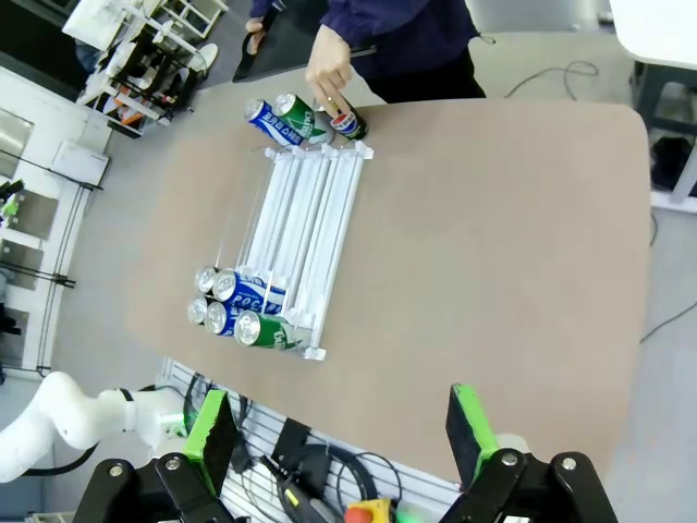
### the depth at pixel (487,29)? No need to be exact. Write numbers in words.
One thousand six hundred four millimetres

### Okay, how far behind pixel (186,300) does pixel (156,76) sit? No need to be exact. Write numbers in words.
One thousand six hundred five millimetres

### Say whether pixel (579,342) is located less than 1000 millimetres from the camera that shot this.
Yes

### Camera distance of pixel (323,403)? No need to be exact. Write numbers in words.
Six hundred twenty-nine millimetres

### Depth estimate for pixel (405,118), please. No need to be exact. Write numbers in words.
Six hundred sixty-five millimetres

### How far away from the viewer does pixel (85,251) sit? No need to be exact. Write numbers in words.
Three thousand two hundred forty-two millimetres

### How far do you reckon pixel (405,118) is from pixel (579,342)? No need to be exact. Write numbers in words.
Four hundred sixty-nine millimetres

